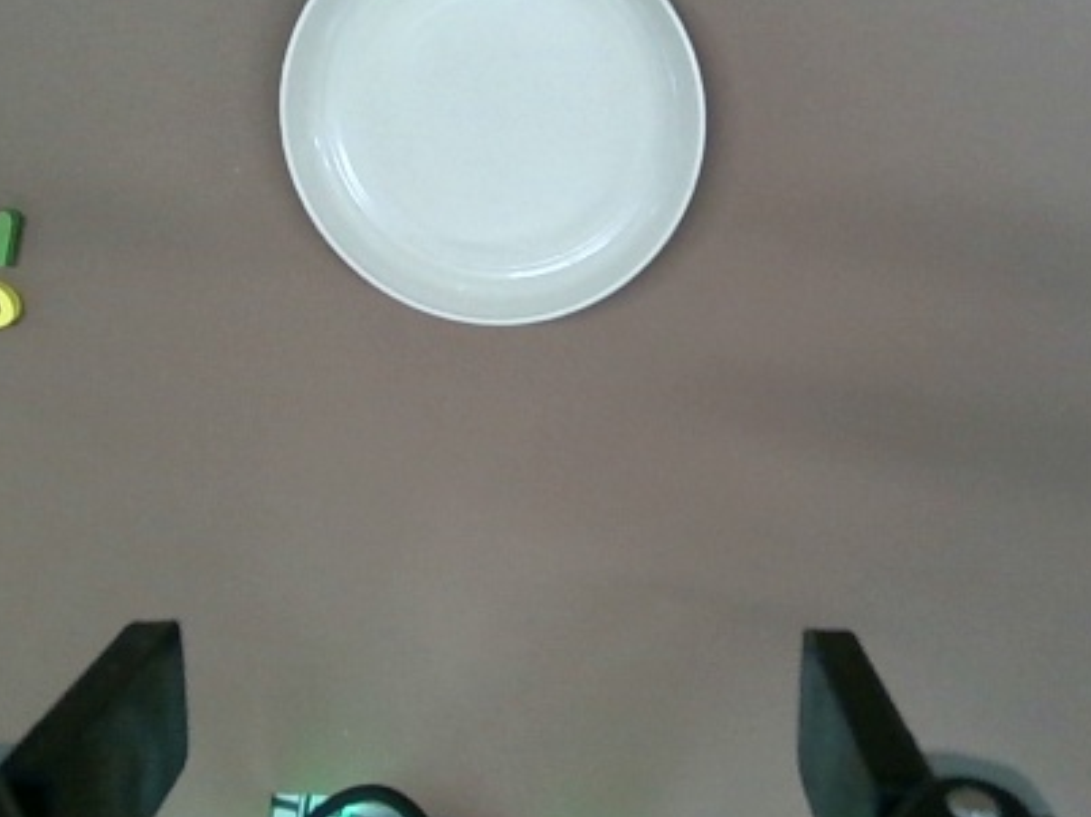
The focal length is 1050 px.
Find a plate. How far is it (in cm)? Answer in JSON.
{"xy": [489, 77], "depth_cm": 50.3}
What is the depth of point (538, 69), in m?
0.500
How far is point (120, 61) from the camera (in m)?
0.517
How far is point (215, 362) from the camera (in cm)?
56.9
